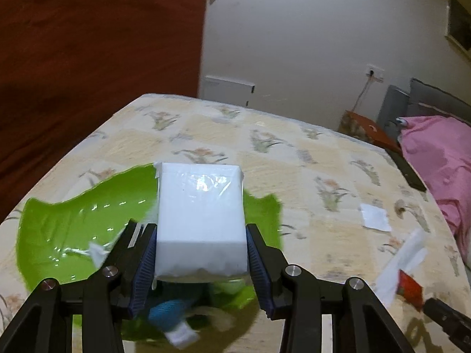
- closer to camera (the green bowl vs the blue cloth): the blue cloth
- the white packet width, estimated: 1.9 inches
- depth order the white packet vs the table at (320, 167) - farther: the table
